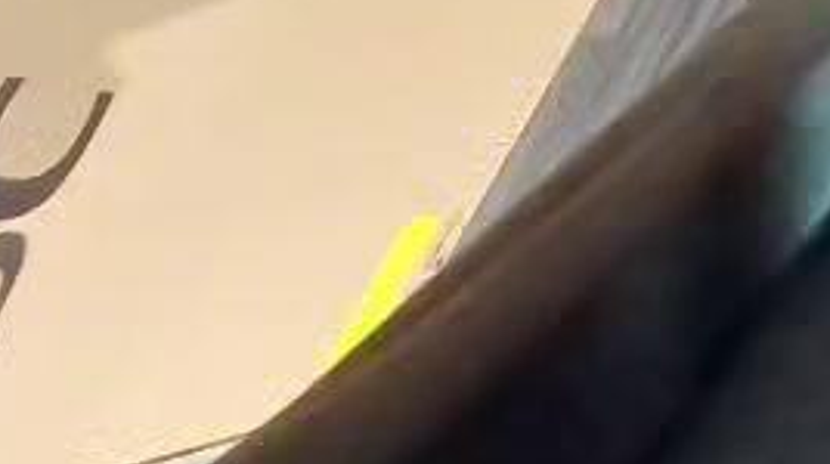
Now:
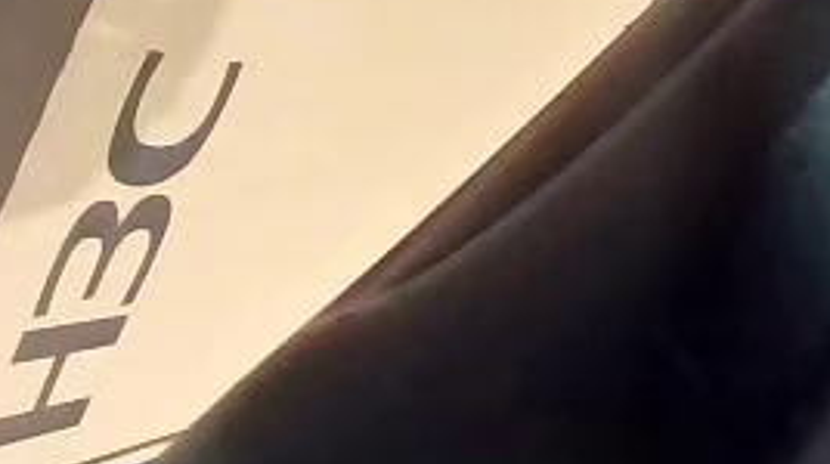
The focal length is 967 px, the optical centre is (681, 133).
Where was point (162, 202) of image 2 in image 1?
[17, 239]
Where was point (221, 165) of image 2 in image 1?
[86, 201]
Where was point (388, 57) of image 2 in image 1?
[279, 95]
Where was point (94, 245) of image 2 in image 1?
out of view
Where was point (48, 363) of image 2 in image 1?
out of view
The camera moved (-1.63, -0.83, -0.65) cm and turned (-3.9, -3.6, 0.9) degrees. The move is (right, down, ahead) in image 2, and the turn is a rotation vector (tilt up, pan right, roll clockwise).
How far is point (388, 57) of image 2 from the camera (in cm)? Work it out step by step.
Match in image 1: (279, 95)
Lens distortion: small
With the camera's turn undone = (279, 95) rotated by (3.9, 3.6, -0.9) degrees = (346, 36)
Disparity in x = 346 − 388 = -42 px
Pixels from centre = 346 − 681 = -335 px
Depth = (focal length × move right − pixels from centre × move ahead) / disparity = (967 × (-1.63) − (-335) × (-0.65)) / (-42) = (-1576.21 − 217.75) / (-42) = -1793.96 / (-42) = 42.7 cm
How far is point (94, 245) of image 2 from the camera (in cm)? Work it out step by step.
Match in image 1: out of view, so can't triangulate
Estimated depth ≈ 35.2 cm
